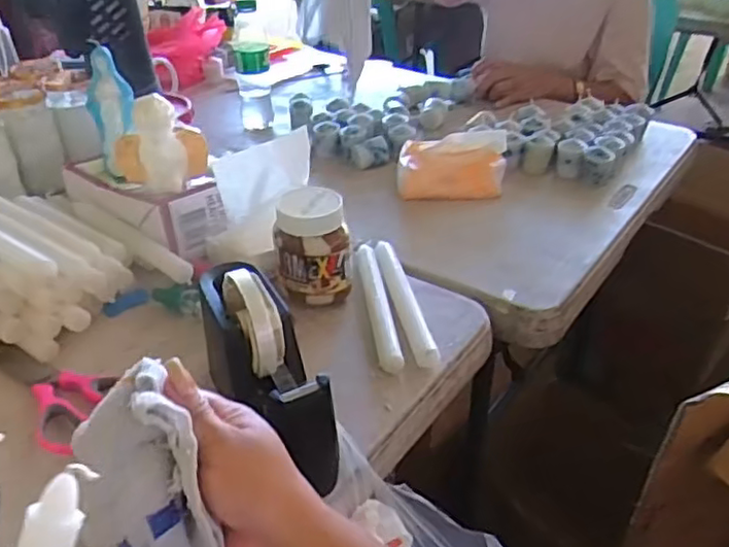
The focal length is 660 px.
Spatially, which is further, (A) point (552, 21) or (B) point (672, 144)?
(A) point (552, 21)

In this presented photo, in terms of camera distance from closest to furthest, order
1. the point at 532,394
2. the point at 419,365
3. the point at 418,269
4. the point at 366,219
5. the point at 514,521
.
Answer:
the point at 419,365
the point at 418,269
the point at 366,219
the point at 514,521
the point at 532,394

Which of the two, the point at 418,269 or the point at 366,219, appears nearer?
the point at 418,269

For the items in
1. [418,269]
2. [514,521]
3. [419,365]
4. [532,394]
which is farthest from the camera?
[532,394]

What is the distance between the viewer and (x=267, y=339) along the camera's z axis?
0.477 m

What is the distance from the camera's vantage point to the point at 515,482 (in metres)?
0.997

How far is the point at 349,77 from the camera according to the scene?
1.207 m

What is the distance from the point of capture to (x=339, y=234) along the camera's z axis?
65.1cm

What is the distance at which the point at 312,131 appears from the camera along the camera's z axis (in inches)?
38.51

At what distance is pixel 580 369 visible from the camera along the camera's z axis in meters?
1.304

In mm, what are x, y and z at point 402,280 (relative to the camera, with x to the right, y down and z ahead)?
(39, 8, 695)

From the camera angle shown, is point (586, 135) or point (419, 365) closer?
point (419, 365)

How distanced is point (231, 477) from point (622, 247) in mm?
618

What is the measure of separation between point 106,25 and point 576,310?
2.411 feet

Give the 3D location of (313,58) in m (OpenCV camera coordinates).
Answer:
(-0.107, -0.445, 1.377)

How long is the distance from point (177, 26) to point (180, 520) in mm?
1278

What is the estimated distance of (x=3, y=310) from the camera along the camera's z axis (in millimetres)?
623

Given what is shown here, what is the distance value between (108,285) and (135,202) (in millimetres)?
136

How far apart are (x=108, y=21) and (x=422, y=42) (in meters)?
1.756

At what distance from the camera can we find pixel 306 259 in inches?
25.65

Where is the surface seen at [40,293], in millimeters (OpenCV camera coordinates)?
(-312, 19, 625)

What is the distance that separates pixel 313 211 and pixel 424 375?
0.190 metres

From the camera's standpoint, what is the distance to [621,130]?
990 mm
